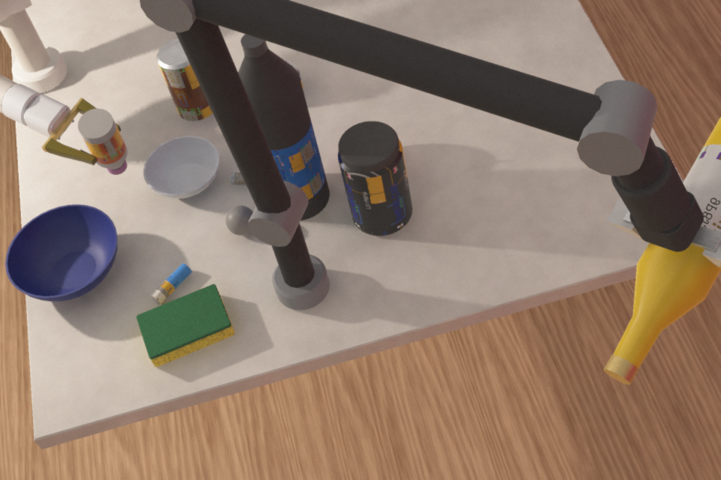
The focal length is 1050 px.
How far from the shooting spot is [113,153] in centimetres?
148.0

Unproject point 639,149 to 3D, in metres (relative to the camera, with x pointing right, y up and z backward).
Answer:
(0.233, 0.076, -0.881)

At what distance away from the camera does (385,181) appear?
4.521ft

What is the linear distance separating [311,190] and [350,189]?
85 millimetres

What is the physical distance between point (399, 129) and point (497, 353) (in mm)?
917

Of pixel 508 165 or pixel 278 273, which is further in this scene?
pixel 508 165

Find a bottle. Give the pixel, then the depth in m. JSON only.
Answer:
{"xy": [104, 140], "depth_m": 1.446}

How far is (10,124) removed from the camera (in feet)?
9.934

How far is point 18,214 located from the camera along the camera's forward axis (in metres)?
2.817

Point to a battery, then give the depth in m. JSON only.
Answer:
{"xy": [170, 283], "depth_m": 1.456}

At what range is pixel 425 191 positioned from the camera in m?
1.511

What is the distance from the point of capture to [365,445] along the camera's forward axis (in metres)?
2.276

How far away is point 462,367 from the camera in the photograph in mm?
2356

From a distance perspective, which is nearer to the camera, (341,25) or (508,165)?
(341,25)

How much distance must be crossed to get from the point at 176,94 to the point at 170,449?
3.317 ft

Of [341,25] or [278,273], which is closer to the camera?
[341,25]

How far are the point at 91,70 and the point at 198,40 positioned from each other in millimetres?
768

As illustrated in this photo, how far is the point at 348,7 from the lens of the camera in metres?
1.767

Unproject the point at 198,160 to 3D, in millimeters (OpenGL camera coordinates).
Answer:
(-245, 120, -1600)
